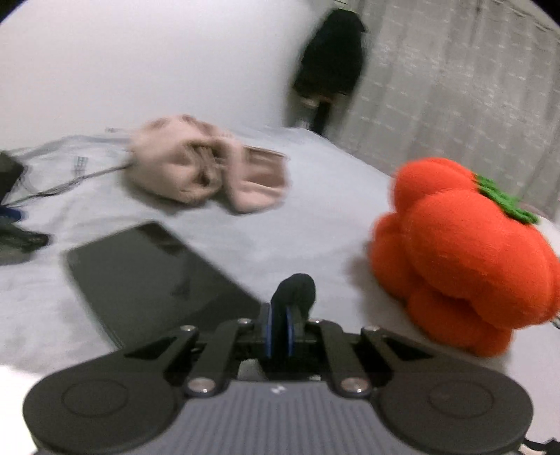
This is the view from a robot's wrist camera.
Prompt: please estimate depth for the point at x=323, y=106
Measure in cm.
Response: That's 208.8cm.

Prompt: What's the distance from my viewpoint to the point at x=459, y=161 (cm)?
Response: 164.1cm.

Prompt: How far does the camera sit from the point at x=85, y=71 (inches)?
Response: Approximately 27.6in.

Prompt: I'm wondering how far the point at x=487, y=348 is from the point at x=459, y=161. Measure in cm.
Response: That's roughly 193.5cm.

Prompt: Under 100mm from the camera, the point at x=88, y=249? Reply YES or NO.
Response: NO

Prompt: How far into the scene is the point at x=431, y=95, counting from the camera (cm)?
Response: Estimated at 157.2cm.

